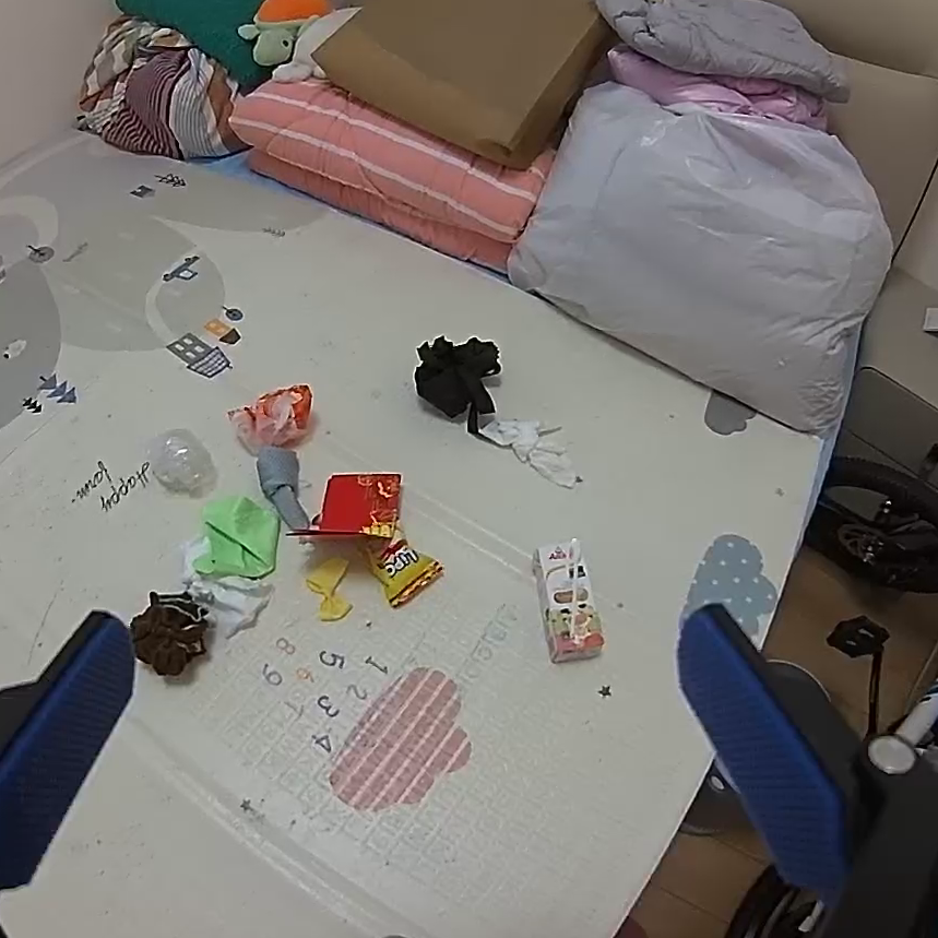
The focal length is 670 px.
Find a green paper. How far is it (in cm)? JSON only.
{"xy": [237, 526], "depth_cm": 71.7}
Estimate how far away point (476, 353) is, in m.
0.842
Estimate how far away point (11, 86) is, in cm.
124.8
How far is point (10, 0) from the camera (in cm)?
111.7
